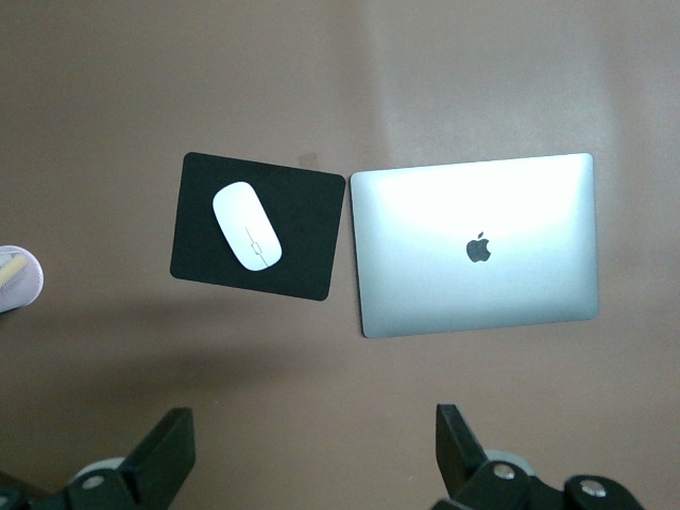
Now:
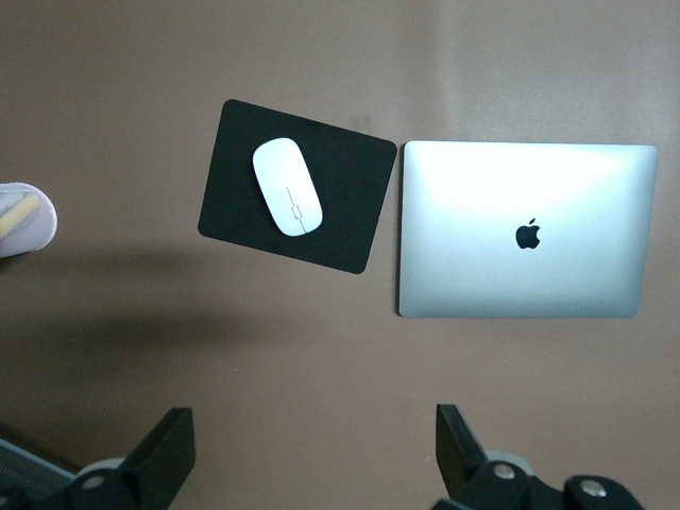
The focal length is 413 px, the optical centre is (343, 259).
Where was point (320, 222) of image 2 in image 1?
[280, 256]
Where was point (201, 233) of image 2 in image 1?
[174, 276]
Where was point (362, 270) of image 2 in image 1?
[325, 297]
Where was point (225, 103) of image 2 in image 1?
[185, 156]
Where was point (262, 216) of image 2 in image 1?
[227, 255]
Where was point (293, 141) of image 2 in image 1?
[248, 184]
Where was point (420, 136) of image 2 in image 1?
[365, 167]
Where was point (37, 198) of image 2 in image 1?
[24, 257]
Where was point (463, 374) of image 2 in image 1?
[435, 389]
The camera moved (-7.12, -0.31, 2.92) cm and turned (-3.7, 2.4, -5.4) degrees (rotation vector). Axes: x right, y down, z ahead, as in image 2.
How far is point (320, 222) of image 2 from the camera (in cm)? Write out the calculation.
Match in image 1: (280, 256)
Lens distortion: small
Corrected for the turn = (280, 256) rotated by (3.7, -2.4, 5.4) degrees = (264, 222)
Disparity in x = 264 - 320 = -56 px
Pixels from centre = 264 - 343 = -79 px
Depth = (focal length × move right - pixels from centre × move ahead) / disparity = (413 × (-7.12) - (-79) × 2.92) / (-56) = (-2940.56 - (-230.68)) / (-56) = -2709.88 / (-56) = 48.4 cm
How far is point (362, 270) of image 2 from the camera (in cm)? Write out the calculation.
Match in image 1: (325, 297)
Lens distortion: small
Corrected for the turn = (325, 297) rotated by (3.7, -2.4, 5.4) degrees = (306, 268)
Disparity in x = 306 - 362 = -56 px
Pixels from centre = 306 - 343 = -37 px
Depth = (focal length × move right - pixels from centre × move ahead) / disparity = (413 × (-7.12) - (-37) × 2.92) / (-56) = (-2940.56 - (-108.04)) / (-56) = -2832.52 / (-56) = 50.6 cm
